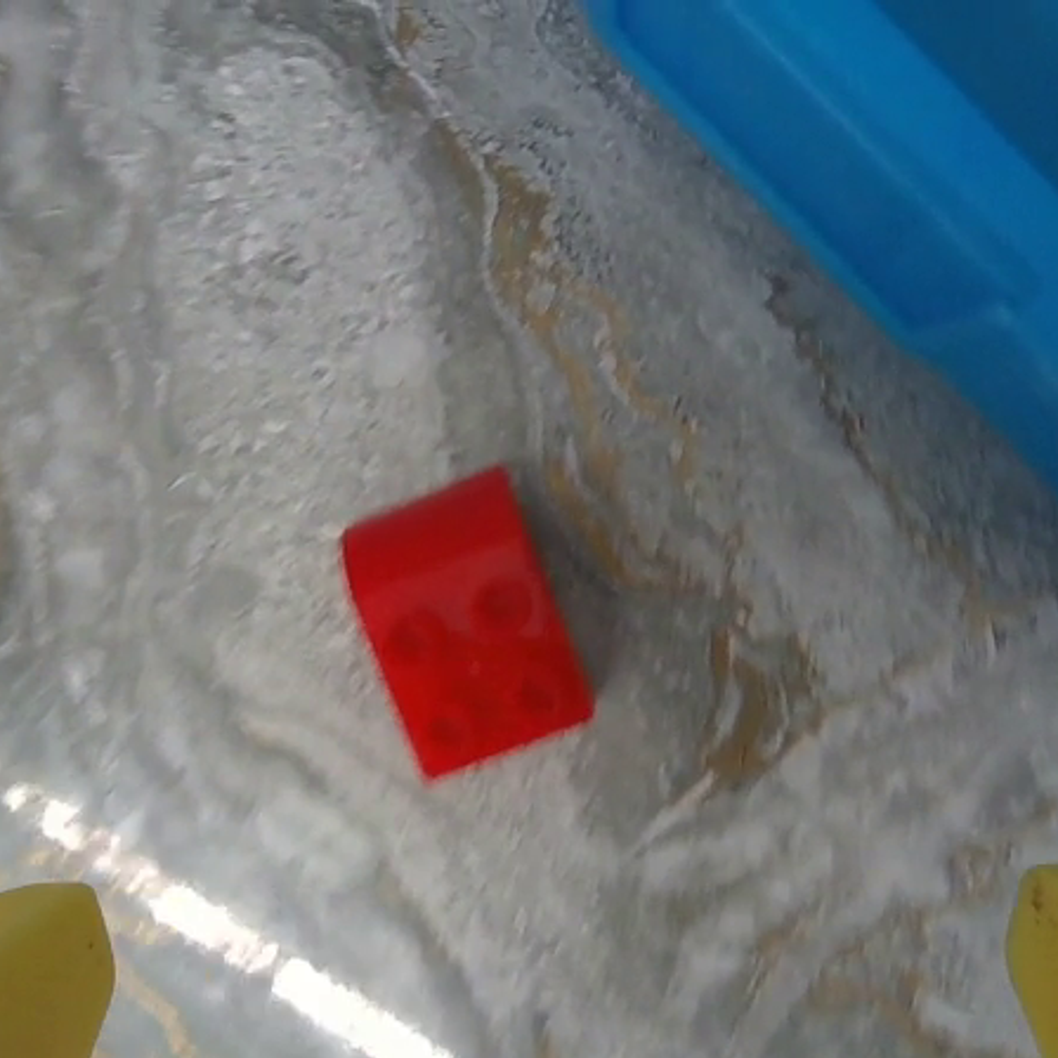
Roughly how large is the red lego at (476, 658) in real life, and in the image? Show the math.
True span ≈ 4.6 cm
Opposite edges: (416, 502), (511, 746)
Apparent span = √((511 − 416)² + (746 − 502)²) = 262 px
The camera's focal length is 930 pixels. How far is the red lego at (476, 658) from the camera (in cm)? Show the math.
Depth = focal length × true span / apparent span = 930 × 4.6 / 262 = 16.3 cm
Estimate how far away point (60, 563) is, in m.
0.178
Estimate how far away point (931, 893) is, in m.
0.171
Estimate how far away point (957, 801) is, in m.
0.170
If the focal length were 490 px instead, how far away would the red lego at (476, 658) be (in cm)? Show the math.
Depth = focal length × true span / apparent span = 490 × 4.6 / 262 = 8.6 cm
